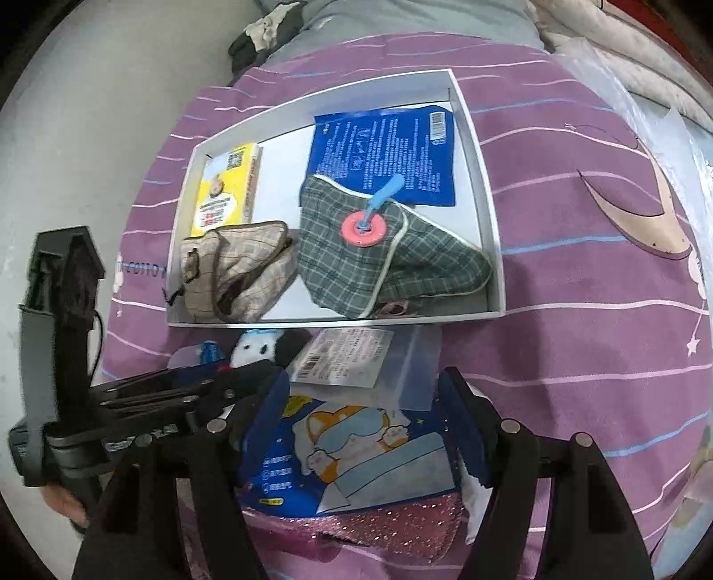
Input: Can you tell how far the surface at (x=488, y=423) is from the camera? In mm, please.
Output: 72 mm.
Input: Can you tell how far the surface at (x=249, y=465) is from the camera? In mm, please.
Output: 64 mm.
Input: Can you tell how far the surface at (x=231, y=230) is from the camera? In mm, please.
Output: 180 mm.
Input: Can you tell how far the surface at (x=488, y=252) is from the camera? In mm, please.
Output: 143 mm.
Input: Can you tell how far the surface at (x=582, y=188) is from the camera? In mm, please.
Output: 121 mm.
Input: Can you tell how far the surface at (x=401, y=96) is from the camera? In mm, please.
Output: 184 mm.
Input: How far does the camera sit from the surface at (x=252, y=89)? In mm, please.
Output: 257 mm.
